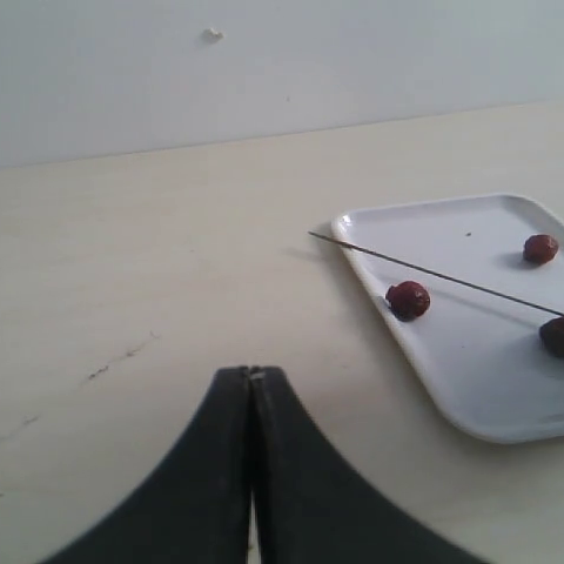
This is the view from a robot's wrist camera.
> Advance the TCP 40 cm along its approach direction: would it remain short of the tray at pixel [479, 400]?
nope
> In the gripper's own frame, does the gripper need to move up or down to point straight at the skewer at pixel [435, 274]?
down
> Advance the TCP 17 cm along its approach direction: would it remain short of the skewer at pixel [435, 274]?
yep
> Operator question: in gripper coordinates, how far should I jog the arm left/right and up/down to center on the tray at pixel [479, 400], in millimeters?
140 mm right / 131 mm down
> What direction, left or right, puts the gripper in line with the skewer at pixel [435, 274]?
right
